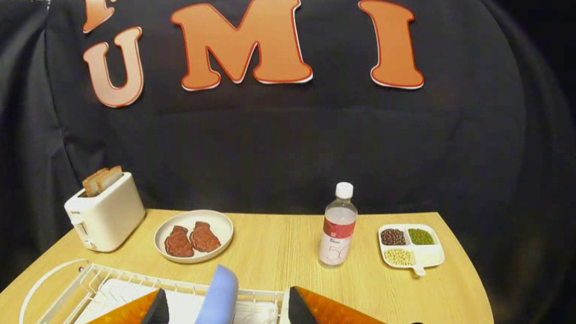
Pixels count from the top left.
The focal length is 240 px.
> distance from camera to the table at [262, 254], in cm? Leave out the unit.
47.9
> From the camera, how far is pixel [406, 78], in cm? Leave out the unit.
53.6
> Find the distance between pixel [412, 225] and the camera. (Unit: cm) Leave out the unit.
52.4
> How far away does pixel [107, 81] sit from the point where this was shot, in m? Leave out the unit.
0.605
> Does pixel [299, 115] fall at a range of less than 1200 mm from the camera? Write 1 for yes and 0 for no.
1
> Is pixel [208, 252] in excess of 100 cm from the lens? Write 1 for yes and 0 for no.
0
